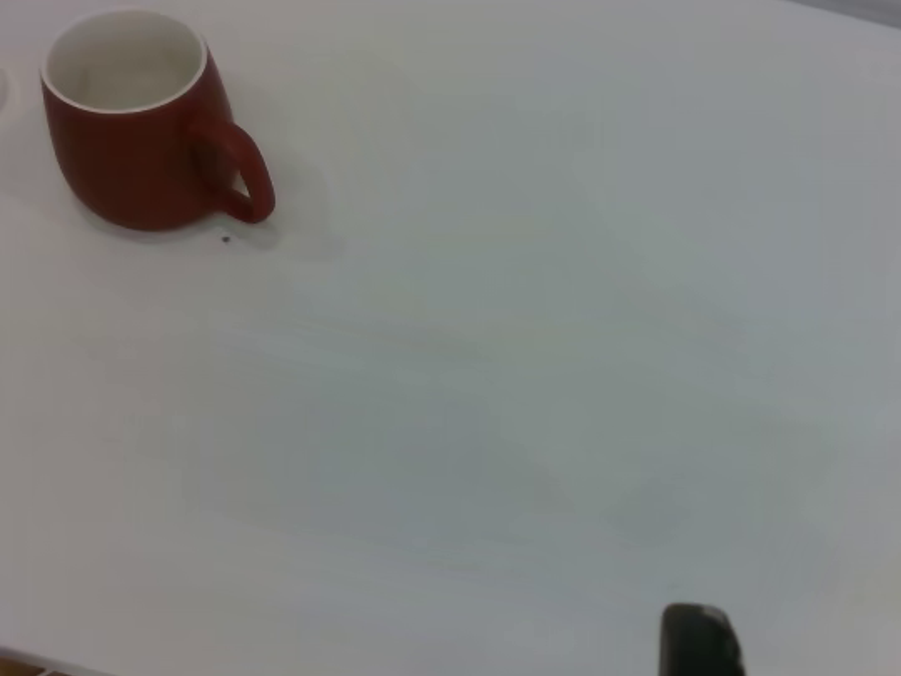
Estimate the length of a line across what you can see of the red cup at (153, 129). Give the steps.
Actual span ≈ 9.5 cm
Edge pixels: (62, 174), (225, 94)
Span in pixels = sqrt((225 - 62)^2 + (174 - 94)^2) = 182 px
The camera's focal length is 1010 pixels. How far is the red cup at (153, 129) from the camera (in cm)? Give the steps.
Distance from the camera = focal length * actual span / span in pixels = 1010 * 9.5 / 182 = 52.7 cm
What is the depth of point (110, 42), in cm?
54.2
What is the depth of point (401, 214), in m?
0.591
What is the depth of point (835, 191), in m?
0.631
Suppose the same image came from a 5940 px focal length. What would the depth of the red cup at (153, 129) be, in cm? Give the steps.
Distance from the camera = focal length * actual span / span in pixels = 5940 * 9.5 / 182 = 310.1 cm
